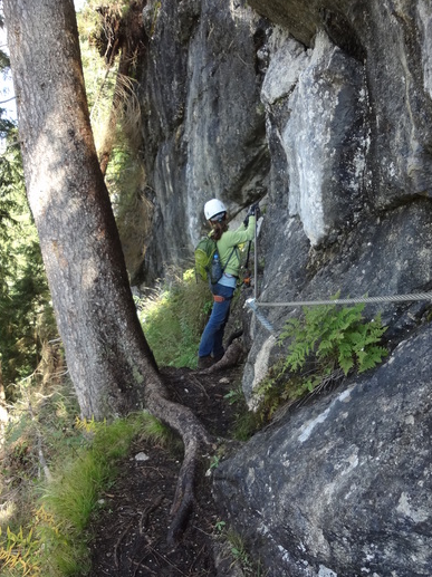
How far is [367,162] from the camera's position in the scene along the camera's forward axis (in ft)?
13.0

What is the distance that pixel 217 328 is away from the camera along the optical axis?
273 inches

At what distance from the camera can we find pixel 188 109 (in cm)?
999

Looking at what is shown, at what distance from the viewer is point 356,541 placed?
8.20 feet

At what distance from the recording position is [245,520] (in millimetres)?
3347

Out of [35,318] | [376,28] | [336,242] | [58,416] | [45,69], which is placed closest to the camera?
[376,28]

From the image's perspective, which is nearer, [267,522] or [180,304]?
[267,522]

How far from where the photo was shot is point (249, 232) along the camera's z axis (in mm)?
6530

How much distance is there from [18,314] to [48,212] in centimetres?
1114

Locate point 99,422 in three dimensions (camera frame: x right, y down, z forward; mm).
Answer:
(-1281, 1479, 5246)

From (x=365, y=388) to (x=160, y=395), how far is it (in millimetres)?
2622

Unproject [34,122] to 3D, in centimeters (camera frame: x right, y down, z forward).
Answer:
(-197, -179, 528)

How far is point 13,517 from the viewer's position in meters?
5.34

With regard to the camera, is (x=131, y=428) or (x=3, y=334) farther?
(x=3, y=334)

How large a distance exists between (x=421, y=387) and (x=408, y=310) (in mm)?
695

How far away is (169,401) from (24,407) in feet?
14.3

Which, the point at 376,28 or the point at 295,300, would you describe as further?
the point at 295,300

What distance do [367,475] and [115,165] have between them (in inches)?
485

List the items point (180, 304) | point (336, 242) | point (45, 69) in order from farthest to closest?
point (180, 304) → point (45, 69) → point (336, 242)

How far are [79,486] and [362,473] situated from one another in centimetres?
257

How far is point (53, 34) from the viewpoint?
17.3 feet

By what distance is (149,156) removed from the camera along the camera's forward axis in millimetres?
12866

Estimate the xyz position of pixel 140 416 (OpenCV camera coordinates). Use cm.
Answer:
(-82, 138, 513)
